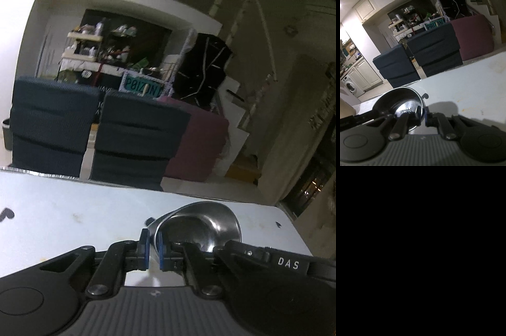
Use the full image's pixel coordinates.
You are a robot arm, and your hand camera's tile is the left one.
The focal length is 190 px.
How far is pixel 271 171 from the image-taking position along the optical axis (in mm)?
2312

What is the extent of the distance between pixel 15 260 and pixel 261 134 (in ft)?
8.490

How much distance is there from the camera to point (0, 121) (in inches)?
48.34

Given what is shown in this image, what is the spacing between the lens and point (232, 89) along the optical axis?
165.8cm

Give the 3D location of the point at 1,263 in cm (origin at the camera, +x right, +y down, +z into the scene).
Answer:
(-20.1, 10.9, 14.5)

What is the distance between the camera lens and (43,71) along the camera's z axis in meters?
1.460

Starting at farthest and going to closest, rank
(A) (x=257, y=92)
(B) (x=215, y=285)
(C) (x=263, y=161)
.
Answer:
(C) (x=263, y=161) > (A) (x=257, y=92) > (B) (x=215, y=285)

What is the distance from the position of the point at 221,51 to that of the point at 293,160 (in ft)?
4.988

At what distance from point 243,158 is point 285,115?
0.859m

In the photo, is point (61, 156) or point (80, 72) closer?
point (61, 156)

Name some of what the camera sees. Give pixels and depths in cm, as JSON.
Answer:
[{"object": "shiny steel bowl", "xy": [203, 223], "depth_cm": 19.7}, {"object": "white table", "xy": [52, 219], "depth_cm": 23.6}, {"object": "maroon chair", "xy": [199, 139], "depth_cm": 168.6}]

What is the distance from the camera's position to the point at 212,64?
145.4 cm

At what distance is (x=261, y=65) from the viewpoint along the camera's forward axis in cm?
158.5

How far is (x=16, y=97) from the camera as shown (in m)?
0.505

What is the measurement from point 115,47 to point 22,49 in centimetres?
82.0

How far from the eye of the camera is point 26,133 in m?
0.577

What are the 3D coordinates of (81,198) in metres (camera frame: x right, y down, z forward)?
(-0.144, 0.049, 0.295)

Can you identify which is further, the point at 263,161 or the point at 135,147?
the point at 263,161
